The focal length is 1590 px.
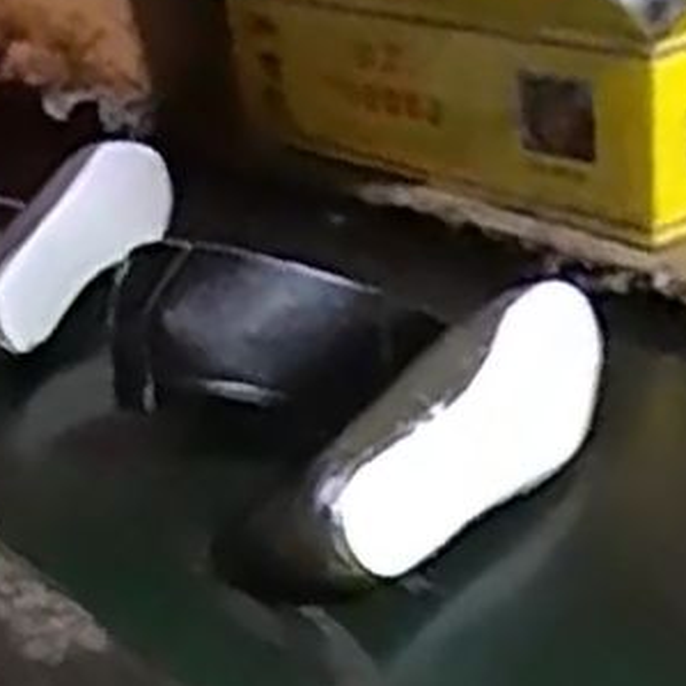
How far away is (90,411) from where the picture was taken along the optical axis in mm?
1022

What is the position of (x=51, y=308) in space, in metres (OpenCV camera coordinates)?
(-0.186, -0.022, 1.021)

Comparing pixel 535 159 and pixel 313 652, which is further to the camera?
pixel 535 159

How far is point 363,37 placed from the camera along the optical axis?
1.15 metres

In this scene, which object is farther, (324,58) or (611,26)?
(324,58)

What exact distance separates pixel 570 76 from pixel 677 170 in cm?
9.1

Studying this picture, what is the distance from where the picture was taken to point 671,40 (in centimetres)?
96.1

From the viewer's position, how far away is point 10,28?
120.9 cm

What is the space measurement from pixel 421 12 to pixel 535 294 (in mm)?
346

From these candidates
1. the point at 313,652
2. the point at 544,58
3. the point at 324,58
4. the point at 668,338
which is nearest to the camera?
the point at 313,652

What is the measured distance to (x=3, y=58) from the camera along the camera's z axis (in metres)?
1.21

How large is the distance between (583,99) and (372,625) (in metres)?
0.43

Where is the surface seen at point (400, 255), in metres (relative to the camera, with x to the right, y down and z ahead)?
(0.040, -0.061, 1.123)

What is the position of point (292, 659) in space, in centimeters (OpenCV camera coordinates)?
(-2.2, 13.9, 69.1)

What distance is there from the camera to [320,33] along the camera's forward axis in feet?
3.88

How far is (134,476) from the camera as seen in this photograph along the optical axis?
0.90 metres

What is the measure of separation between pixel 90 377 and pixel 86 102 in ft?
1.06

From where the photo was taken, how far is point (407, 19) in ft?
3.67

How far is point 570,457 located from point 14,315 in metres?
0.38

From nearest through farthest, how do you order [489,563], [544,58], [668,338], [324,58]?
1. [489,563]
2. [668,338]
3. [544,58]
4. [324,58]

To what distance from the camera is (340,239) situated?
1.18 m

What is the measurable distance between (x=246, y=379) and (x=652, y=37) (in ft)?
1.10

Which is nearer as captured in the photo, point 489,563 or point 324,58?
point 489,563
